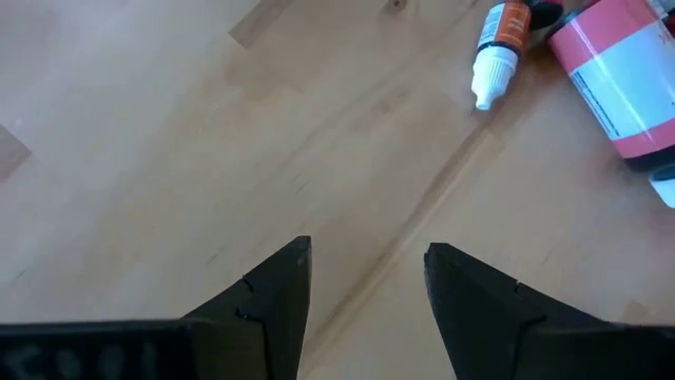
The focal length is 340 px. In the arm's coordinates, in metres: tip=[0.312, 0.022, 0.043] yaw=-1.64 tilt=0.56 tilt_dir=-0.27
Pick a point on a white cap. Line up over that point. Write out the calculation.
White cap: pixel (496, 63)
Where the gripper would land: (353, 255)
Offset right in the picture ≈ 0.060 m
Offset up in the picture ≈ 0.080 m
Picture right, in the arm's axes = (cos(yaw), sin(yaw)) = (cos(-1.64), sin(-1.64)) = (-0.069, -0.998)
Picture up, in the arm's axes = (-sin(yaw), cos(yaw)) = (0.998, -0.069)
Move = offset right × picture right + offset up × picture up = 0.060 × (-0.069, -0.998) + 0.080 × (0.998, -0.069) = (0.076, -0.065) m
Goal = tip + move = (0.312, 0.022) + (0.076, -0.065) = (0.388, -0.043) m
Distance to move = √(0.076² + (-0.065)²) = 0.100 m
Lined up before moving (within 0.02 m)? 0.100 ≥ 0.02, so no
